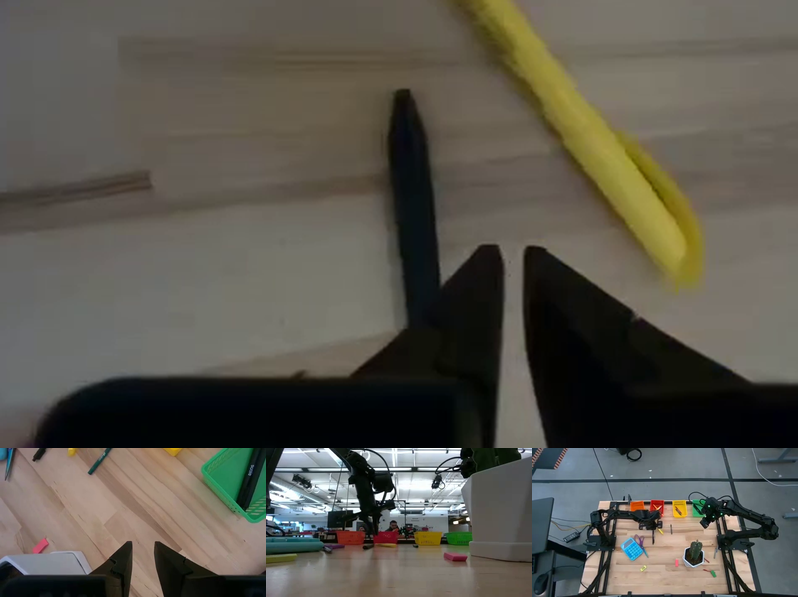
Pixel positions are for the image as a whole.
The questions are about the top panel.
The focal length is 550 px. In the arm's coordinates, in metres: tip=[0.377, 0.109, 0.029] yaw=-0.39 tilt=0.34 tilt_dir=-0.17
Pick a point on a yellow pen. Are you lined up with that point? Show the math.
Yellow pen: pixel (558, 97)
Where the gripper would land: (459, 214)
Error right in the picture ≈ 0.023 m
Error up in the picture ≈ 0.031 m
Picture right, in the arm's axes = (cos(yaw), sin(yaw)) = (cos(-0.39), sin(-0.39)) = (0.925, -0.380)
Picture up, in the arm's axes = (-sin(yaw), cos(yaw)) = (0.380, 0.925)
Move = error right · picture right + error up · picture up = 0.023 · (0.925, -0.380) + 0.031 · (0.380, 0.925) = (0.033, 0.020) m
New position = tip + move = (0.377, 0.109) + (0.033, 0.020) = (0.410, 0.129) m
Distance to move = √(0.033² + 0.020²) = 0.039 m
Lined up (within 0.02 m)? 0.039 ≥ 0.02, so no
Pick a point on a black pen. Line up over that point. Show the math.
Black pen: pixel (413, 200)
Where the gripper would land: (459, 214)
Error right in the picture ≈ -0.012 m
Error up in the picture ≈ 0.006 m
Picture right, in the arm's axes = (cos(yaw), sin(yaw)) = (cos(-0.39), sin(-0.39)) = (0.925, -0.380)
Picture up, in the arm's axes = (-sin(yaw), cos(yaw)) = (0.380, 0.925)
Move = error right · picture right + error up · picture up = -0.012 · (0.925, -0.380) + 0.006 · (0.380, 0.925) = (-0.009, 0.010) m
New position = tip + move = (0.377, 0.109) + (-0.009, 0.010) = (0.368, 0.119) m
Distance to move = √((-0.009)² + 0.010²) = 0.013 m
Lined up to begin with (within 0.02 m)? 0.013 < 0.02, so yes
